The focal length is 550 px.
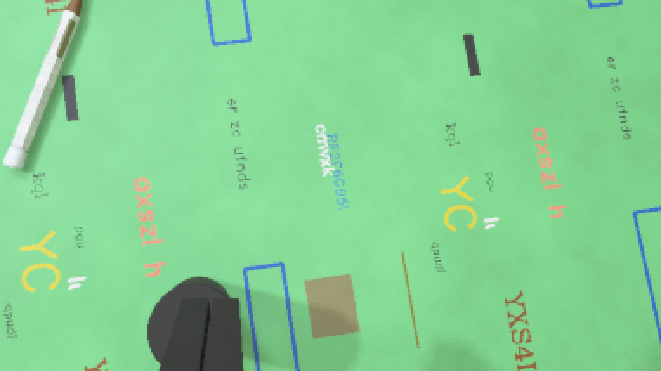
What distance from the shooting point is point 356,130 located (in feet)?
0.88

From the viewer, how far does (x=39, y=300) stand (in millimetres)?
225

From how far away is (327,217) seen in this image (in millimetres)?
258

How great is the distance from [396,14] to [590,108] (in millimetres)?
110

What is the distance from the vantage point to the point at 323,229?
25.7cm

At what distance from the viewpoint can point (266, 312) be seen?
24.6 centimetres

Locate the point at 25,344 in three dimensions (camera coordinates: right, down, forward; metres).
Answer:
(-0.132, 0.069, 0.221)

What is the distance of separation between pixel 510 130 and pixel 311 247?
0.12 m

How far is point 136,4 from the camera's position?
252mm

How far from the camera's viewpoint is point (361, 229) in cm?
26.1

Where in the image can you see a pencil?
(44, 82)

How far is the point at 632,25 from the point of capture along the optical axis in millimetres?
308

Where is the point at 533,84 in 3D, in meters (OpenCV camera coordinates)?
(0.101, -0.051, 0.291)
